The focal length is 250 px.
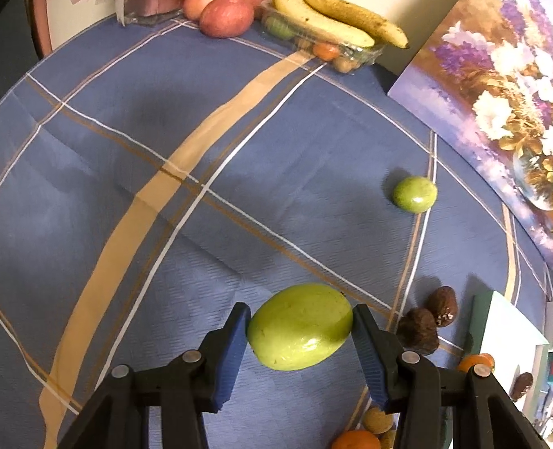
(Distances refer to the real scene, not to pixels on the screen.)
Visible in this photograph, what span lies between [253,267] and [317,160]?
11.8cm

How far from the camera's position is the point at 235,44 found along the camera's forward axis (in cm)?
28.0

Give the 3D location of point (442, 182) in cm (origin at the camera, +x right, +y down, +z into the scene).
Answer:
(21.4, -5.9, 27.3)

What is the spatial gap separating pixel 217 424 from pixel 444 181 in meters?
0.363

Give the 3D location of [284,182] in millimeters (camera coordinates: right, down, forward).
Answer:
(7, -36, 214)

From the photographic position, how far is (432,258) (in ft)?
0.742

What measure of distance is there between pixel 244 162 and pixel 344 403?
21.8cm

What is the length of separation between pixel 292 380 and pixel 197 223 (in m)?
0.136

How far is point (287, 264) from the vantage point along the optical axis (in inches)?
7.43

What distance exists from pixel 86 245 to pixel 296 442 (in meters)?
0.222

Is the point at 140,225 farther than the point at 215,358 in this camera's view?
Yes

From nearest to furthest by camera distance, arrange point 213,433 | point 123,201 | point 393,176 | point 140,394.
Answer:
1. point 140,394
2. point 213,433
3. point 123,201
4. point 393,176

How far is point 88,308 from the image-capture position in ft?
0.458

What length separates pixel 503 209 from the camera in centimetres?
31.1

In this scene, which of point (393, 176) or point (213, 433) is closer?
point (213, 433)

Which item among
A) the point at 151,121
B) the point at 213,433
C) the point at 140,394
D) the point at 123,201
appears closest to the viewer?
the point at 140,394

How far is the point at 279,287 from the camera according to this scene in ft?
0.594

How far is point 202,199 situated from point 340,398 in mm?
192

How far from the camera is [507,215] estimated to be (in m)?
0.311

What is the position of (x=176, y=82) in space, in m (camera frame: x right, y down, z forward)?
(-0.112, -0.158, 0.230)

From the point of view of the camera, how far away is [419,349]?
16.8 cm

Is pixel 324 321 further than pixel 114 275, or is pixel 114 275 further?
pixel 114 275

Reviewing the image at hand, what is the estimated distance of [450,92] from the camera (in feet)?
0.861
